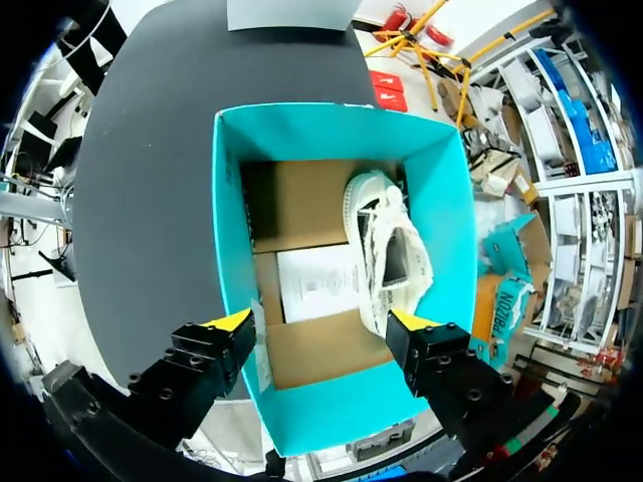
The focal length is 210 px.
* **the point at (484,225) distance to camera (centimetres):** 110
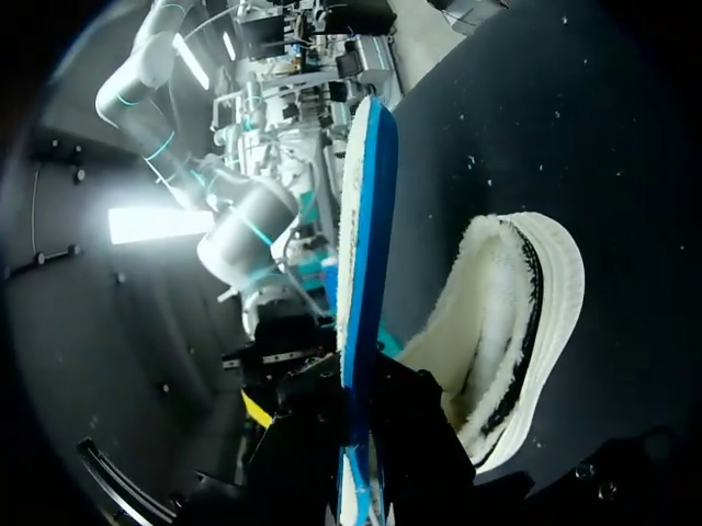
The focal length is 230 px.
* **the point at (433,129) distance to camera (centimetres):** 19
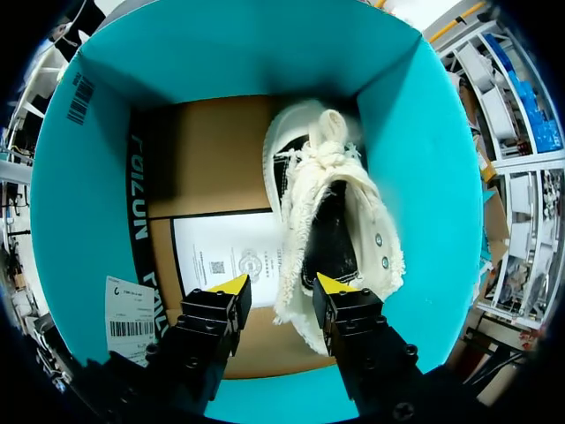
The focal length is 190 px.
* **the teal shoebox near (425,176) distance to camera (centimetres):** 12
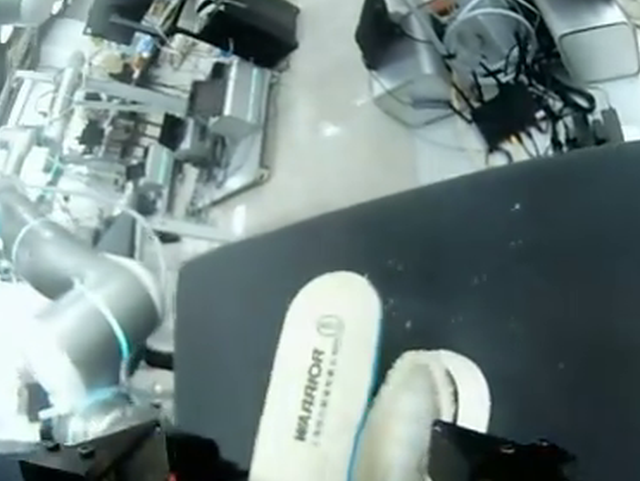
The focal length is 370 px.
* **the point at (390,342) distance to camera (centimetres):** 32
